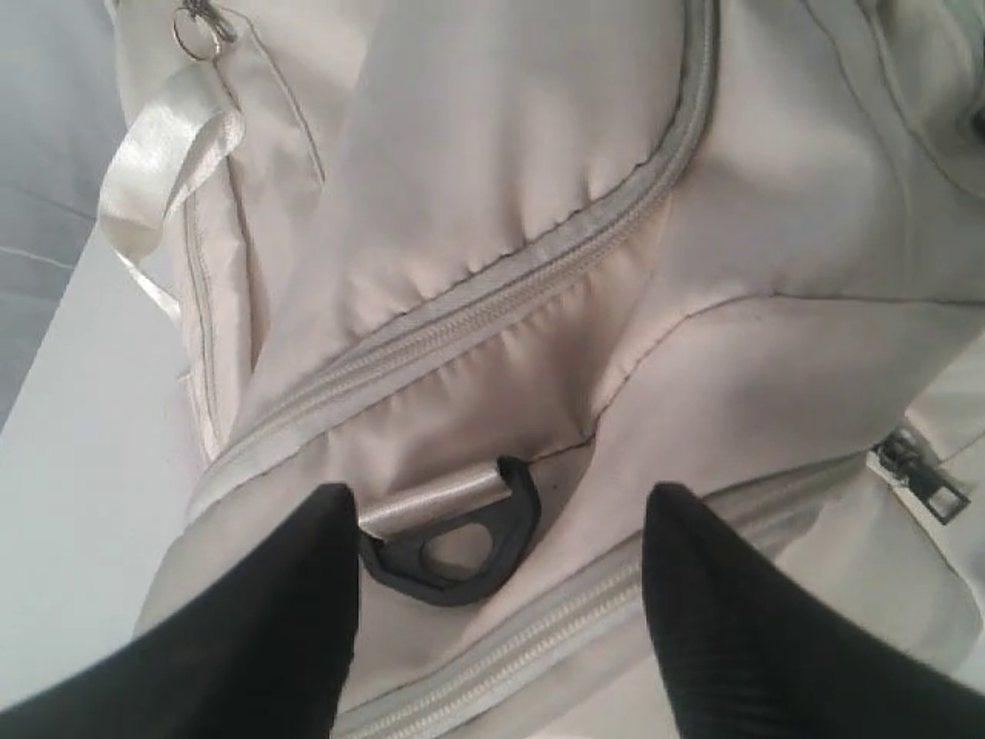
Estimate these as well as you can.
To aim the arm at the bag @ column 510, row 185, jog it zero centimetres to the right and four centimetres up.
The approach depth from the fingertips to the bag @ column 510, row 185 is about nine centimetres.
